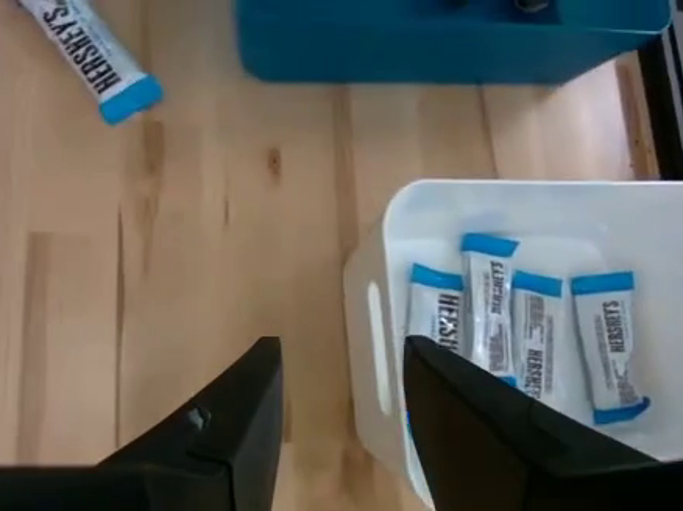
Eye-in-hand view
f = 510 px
Test item: indicate whether the white plastic tray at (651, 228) is located left or right of the gripper. Tell me briefly. right
